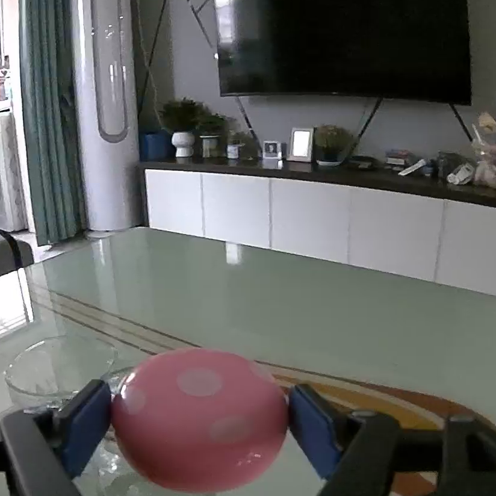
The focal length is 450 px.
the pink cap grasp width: 50 millimeters.
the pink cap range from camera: 115 millimeters.
